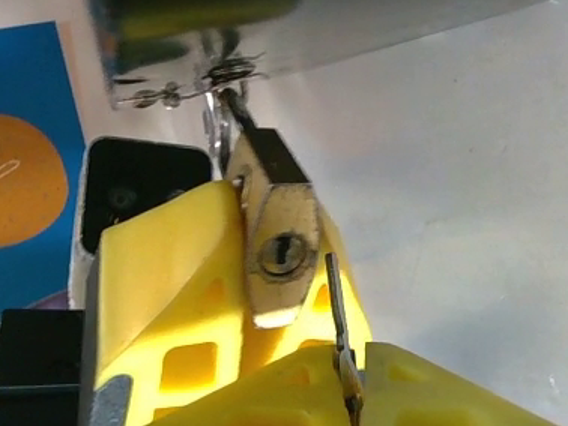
Which one is deeper in the image, point (60, 264) or point (170, 276)? Answer in JSON.
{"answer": "point (60, 264)"}
depth of the key seen at (338, 311)
Answer in inches. Answer in JSON.
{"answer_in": 4.0}
Could you work out the distance between the key seen at (338, 311) and the padlock seen at (277, 236), in inches? Answer in JSON.
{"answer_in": 0.7}
